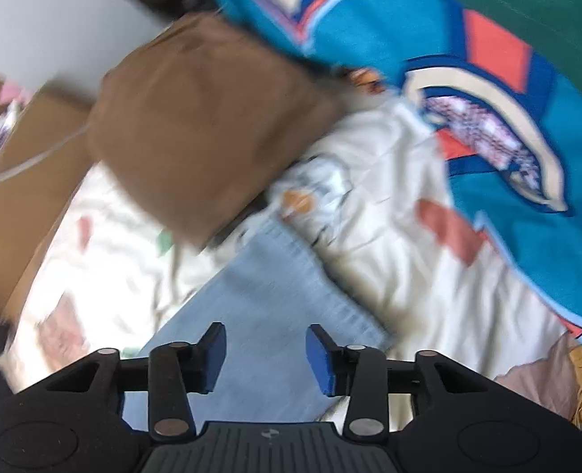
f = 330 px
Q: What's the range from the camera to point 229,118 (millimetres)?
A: That's 395 millimetres.
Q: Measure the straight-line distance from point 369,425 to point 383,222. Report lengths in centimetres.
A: 33.1 centimetres
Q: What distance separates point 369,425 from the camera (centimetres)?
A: Looks like 5.7 centimetres.
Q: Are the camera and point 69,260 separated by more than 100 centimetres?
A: nope
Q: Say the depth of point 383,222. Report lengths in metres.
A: It's roughly 0.371 metres from the lens.
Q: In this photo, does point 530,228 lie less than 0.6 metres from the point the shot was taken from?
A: yep
